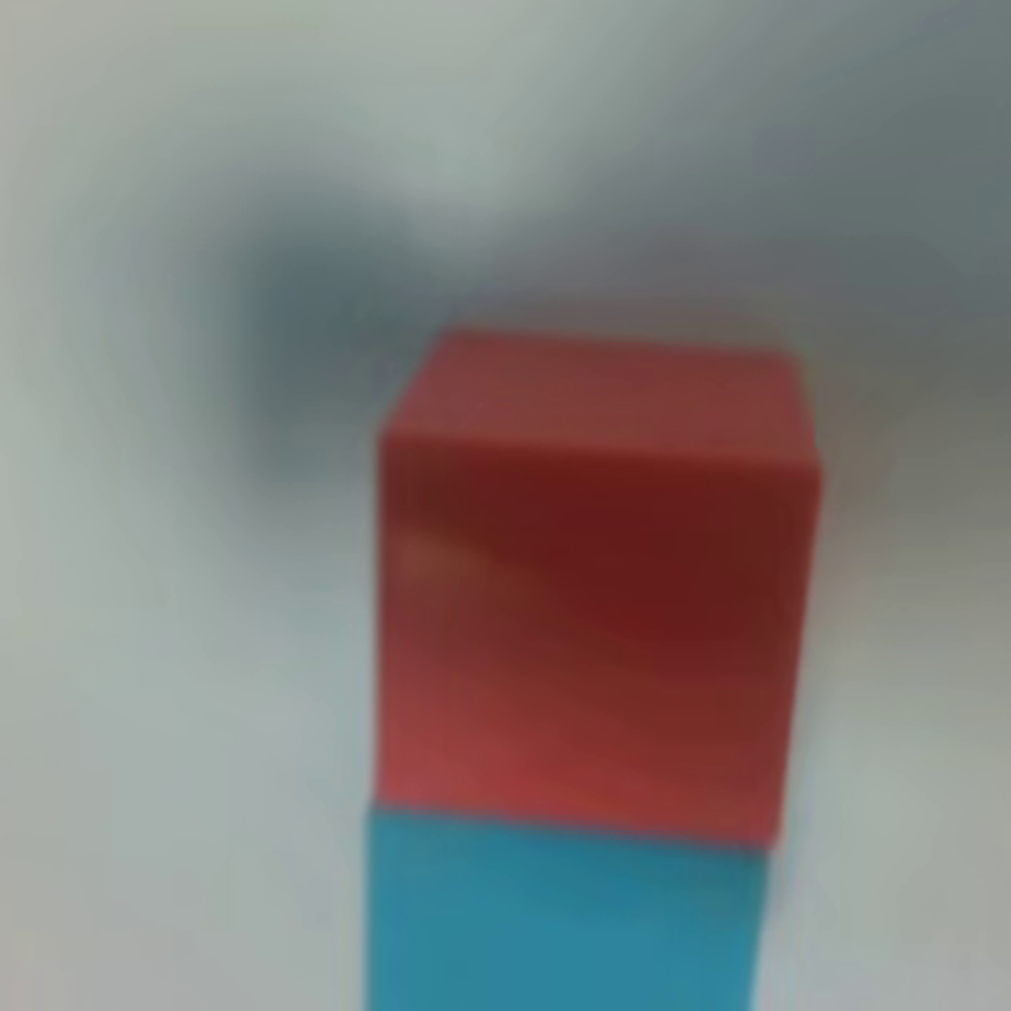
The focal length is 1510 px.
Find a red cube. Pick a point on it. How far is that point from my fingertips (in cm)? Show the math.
Where the fingertips would meet: pixel (546, 805), depth ≈ 12.0 cm
Red cube: pixel (599, 559), depth ≈ 14.7 cm
Forward = object depth − fingertip depth = 14.7 − 12.0 = 2.7 cm
Right of the fingertips ≈ 0.6 cm
Down from the fingertips ≈ -1.7 cm
Total distance = √(forward² + right² + down²) = √(2.7² + 0.6² + (-1.7)²) = 3.2 cm
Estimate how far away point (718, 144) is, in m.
0.174
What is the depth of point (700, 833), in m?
0.155
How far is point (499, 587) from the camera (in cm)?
14.9
